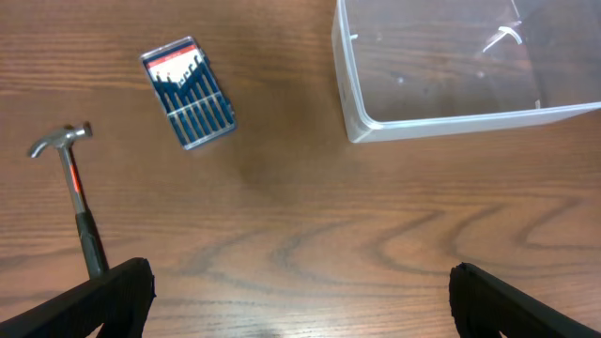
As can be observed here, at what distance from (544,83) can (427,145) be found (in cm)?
20.8

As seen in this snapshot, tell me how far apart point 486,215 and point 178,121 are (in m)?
0.400

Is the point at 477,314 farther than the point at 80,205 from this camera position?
No

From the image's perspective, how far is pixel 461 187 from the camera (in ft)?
1.280

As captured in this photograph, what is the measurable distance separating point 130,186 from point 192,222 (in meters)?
0.082

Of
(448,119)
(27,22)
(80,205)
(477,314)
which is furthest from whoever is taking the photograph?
(27,22)

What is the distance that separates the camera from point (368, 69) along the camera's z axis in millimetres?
407

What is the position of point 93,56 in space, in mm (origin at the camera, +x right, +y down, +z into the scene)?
(-261, -140, 376)

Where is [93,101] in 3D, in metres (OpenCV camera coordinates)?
(-0.253, -0.082, 0.365)

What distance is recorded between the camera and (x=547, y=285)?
0.376 meters

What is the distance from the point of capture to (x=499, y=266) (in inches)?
14.75

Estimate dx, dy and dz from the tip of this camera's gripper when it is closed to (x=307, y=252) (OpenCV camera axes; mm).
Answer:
(7, 62, 260)

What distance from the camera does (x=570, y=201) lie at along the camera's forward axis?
15.83 inches

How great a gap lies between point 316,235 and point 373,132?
0.445 feet

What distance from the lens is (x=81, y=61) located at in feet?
1.226

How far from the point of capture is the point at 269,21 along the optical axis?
1.344ft

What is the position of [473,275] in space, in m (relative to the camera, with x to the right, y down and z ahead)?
(0.047, 0.029, 0.083)

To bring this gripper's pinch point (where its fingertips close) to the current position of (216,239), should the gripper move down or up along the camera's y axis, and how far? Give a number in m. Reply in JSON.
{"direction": "down", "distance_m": 0.047}

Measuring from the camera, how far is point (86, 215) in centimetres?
33.6

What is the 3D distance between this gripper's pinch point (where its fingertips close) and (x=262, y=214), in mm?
268

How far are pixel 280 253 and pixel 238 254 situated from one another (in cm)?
4.8

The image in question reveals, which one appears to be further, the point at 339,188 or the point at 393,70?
the point at 393,70

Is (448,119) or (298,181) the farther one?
(298,181)

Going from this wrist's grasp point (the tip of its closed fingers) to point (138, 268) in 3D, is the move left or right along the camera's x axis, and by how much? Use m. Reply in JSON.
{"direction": "left", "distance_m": 0.047}

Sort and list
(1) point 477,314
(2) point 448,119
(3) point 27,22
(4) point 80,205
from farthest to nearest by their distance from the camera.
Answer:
1. (3) point 27,22
2. (4) point 80,205
3. (2) point 448,119
4. (1) point 477,314

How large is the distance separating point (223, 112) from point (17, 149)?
23.6 centimetres

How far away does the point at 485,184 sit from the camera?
39.4cm
